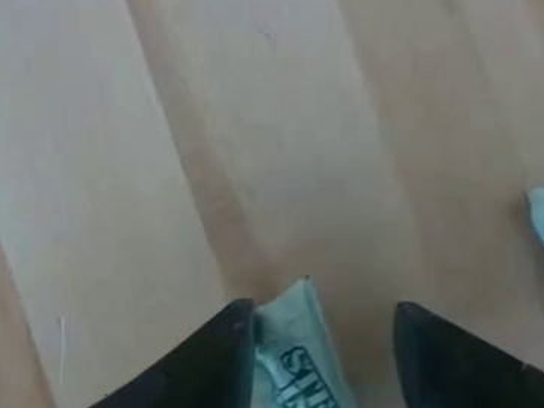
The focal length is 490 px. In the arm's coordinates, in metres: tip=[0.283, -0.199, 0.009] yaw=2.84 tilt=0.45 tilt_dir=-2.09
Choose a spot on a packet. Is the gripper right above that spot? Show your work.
Packet: at (304, 392)
Where the gripper would land: (326, 322)
Offset right in the image: about -0.005 m
Offset up in the image: about -0.015 m
Image right, in the arm's axes = (cos(yaw), sin(yaw)) = (cos(2.84), sin(2.84)) = (-0.955, 0.297)
Image up, in the arm's axes = (-sin(yaw), cos(yaw)) = (-0.297, -0.955)
Move = offset right * image right + offset up * image up = -0.005 * (-0.955, 0.297) + (-0.015) * (-0.297, -0.955) = (0.009, 0.013) m
Goal = tip + move = (0.283, -0.199) + (0.009, 0.013) = (0.292, -0.186) m
Length of the move = sqrt(0.009^2 + 0.013^2) = 0.016 m
Lined up (within 0.02 m)? 0.016 < 0.02, so yes
